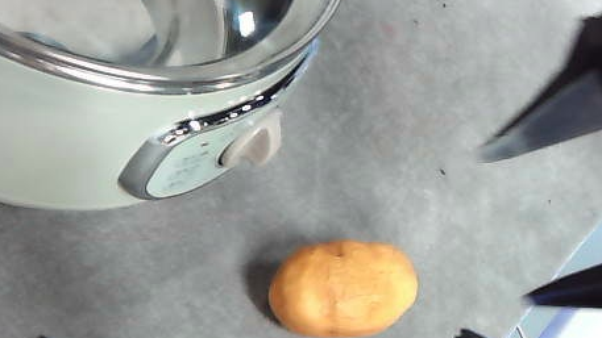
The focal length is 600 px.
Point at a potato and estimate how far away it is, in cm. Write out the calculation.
Location: (344, 289)
Opposite edges: (343, 240), (343, 337)
Span in the image = 337 - 240 = 97 px
Real span ~ 6.0 cm
Depth = focal length * real span / span in the image = 600 * 6.0 / 97 = 37.1 cm
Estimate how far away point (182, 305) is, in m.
0.343
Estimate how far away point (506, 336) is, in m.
0.456
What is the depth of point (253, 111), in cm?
26.1
